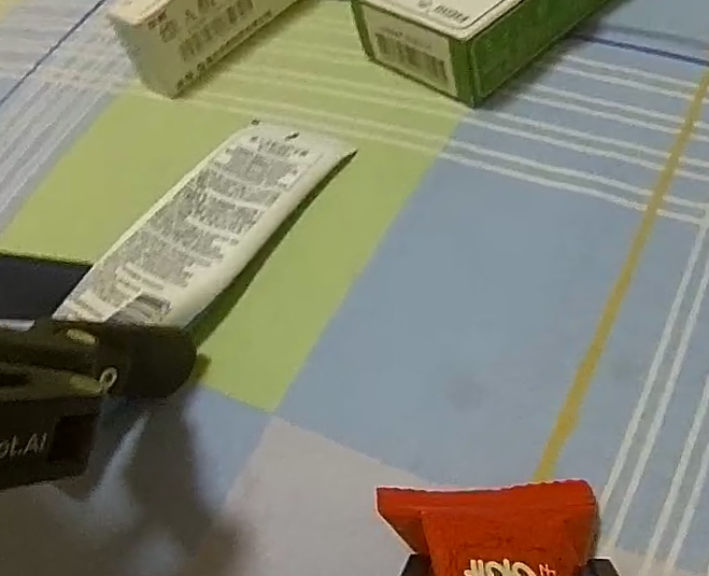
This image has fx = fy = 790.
Relative to the camera, the spot at 66,241 sits at a depth of 10.9 in.
Measured point to point, the spot at 66,241 and the spot at 4,347 are 5.3 in apart.
The z-distance from the camera to the spot at 647,224 is 8.6 in.
Straight-line distance, the spot at 611,435 to the spot at 647,224: 2.7 in.
Of the spot at 167,58 and the spot at 639,90, nearest the camera position is the spot at 639,90.
The segment joining the spot at 639,90 and the spot at 167,58 has a length of 6.9 in.
Between the spot at 611,435 and the spot at 4,347, the lens is nearest to the spot at 4,347.
